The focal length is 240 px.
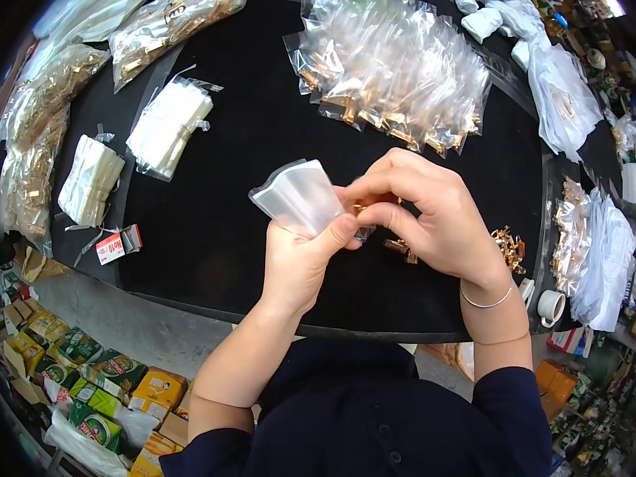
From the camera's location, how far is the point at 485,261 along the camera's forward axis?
155 millimetres

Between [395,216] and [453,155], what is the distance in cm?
20.0

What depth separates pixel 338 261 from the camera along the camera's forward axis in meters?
0.283

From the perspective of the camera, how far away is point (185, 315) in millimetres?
946

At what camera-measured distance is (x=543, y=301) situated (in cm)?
33.9

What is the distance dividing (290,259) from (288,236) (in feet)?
0.070

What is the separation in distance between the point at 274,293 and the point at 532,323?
54.4 cm

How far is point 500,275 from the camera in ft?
0.557

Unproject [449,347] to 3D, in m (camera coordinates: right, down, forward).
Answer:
(0.383, 0.324, 0.590)

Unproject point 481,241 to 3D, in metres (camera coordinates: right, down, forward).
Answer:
(0.118, 0.001, 0.147)

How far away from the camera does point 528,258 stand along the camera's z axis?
13.10 inches

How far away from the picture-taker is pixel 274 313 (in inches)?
8.39

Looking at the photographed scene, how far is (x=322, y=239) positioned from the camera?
0.208 meters

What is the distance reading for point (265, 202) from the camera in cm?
18.3

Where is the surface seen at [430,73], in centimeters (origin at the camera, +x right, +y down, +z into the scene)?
(14.4, -22.2, 24.2)

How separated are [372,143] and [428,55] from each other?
0.159 metres

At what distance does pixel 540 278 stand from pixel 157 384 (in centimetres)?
147.6
